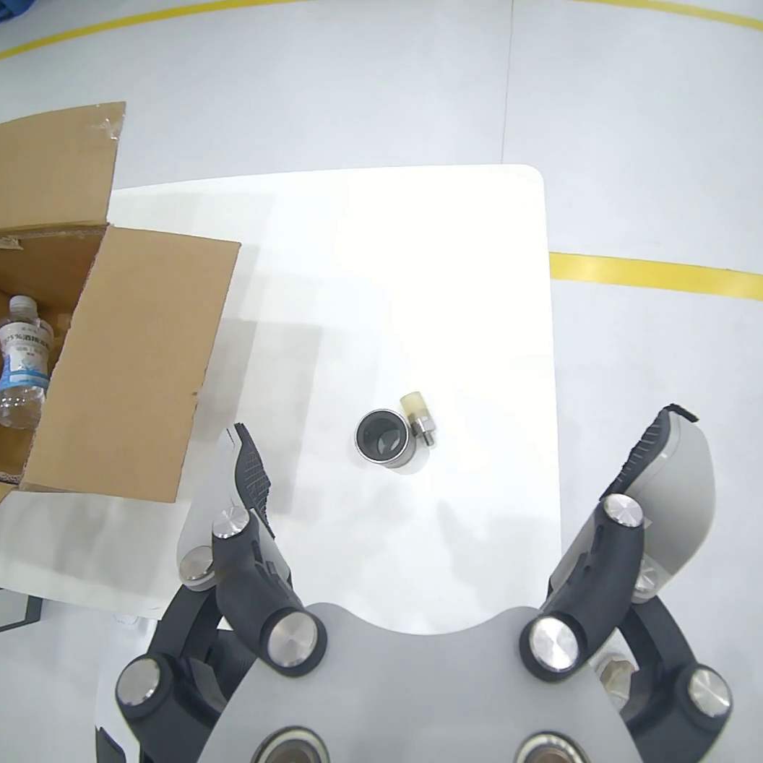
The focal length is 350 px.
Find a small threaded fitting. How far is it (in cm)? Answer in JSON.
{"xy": [417, 416], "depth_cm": 37.7}
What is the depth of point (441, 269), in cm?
44.0
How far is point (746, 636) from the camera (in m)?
0.79
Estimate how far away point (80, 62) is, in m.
1.58
